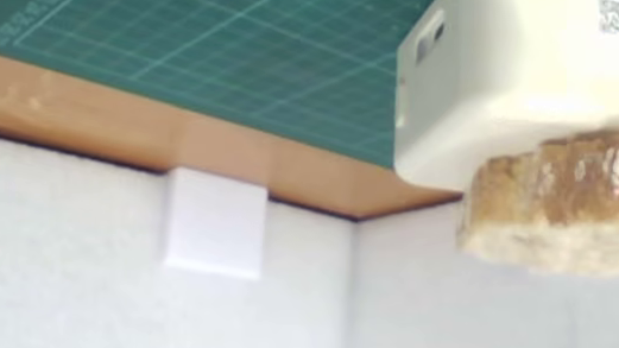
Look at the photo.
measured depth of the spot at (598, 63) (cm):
31.3
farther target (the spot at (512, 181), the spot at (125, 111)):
spot at (125, 111)
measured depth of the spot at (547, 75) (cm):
30.9
